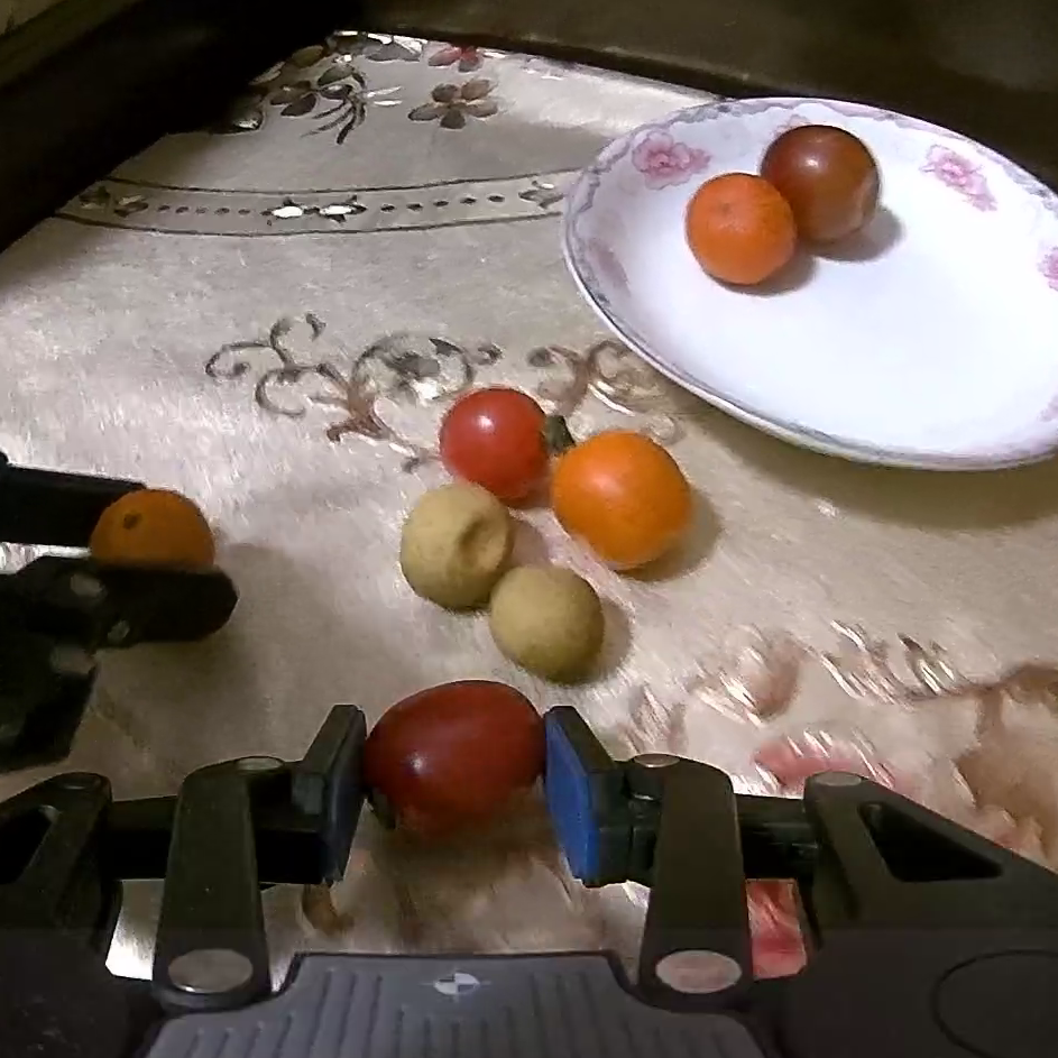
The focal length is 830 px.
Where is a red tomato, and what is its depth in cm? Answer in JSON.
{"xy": [489, 437], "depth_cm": 20.4}
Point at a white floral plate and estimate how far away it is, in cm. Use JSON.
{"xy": [969, 334], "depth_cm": 22.1}
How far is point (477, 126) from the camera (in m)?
0.331
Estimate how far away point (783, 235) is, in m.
0.228
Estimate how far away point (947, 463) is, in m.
0.165
